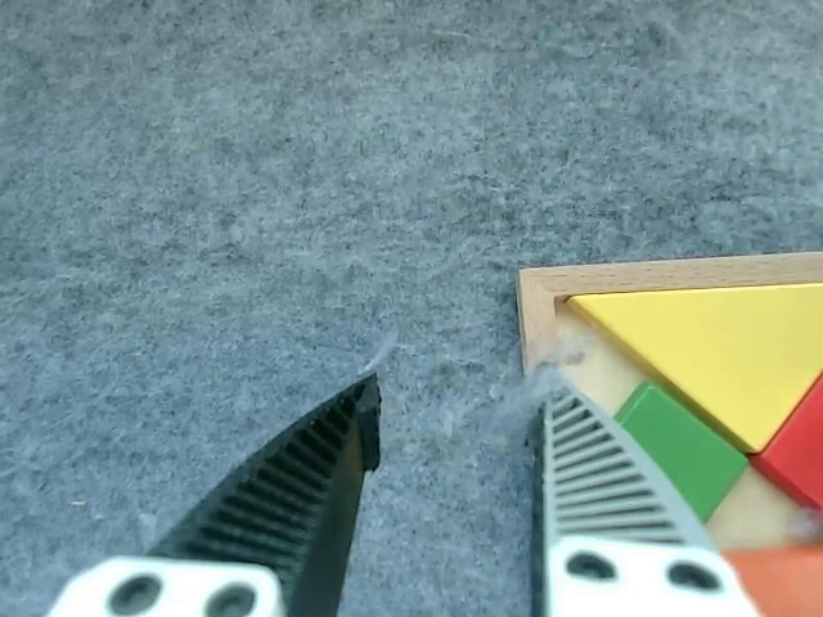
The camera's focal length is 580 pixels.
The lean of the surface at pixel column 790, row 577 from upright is 88 degrees.
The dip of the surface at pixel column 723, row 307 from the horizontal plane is 2 degrees.
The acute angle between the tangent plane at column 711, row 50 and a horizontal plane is 0 degrees.
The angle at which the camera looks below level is 78 degrees.
